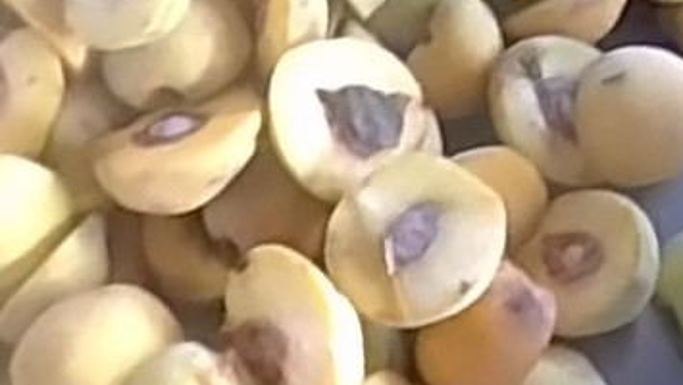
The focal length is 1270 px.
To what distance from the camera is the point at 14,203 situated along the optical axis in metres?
0.472

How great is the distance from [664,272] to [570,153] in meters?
0.064

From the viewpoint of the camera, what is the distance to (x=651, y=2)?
0.557m

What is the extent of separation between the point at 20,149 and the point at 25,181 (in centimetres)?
1.7

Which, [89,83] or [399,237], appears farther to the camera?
[89,83]

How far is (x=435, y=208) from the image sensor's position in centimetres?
45.1

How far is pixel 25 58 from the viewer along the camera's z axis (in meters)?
0.483

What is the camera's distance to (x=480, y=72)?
1.680 ft

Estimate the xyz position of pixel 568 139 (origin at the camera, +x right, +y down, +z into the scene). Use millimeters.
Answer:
(93, -22, 516)

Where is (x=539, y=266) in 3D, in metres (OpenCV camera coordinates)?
(0.078, 0.029, 0.494)

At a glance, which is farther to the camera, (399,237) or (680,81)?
(680,81)

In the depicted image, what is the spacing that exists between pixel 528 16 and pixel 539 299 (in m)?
0.134

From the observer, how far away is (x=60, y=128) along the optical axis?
490 millimetres

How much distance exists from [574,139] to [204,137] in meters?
0.156

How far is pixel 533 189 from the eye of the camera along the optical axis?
505mm

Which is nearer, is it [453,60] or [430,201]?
[430,201]

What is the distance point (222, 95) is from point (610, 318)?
0.171 meters

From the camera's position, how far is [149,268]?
0.521m

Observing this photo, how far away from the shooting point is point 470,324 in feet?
1.498

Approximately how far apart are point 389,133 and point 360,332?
8.4 cm

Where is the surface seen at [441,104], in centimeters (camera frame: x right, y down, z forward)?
(4.1, -3.6, 51.8)
